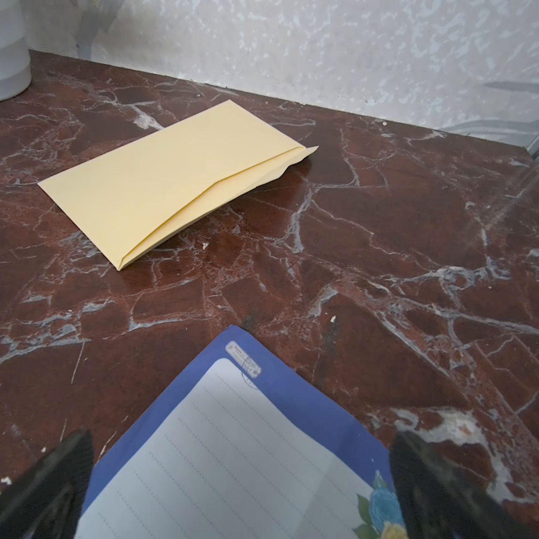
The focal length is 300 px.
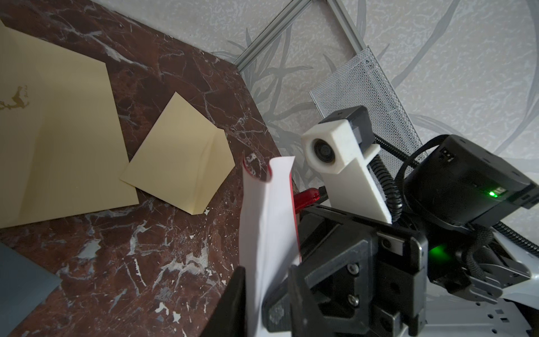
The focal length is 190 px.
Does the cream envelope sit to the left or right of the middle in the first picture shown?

left

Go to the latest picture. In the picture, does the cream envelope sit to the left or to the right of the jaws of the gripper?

left

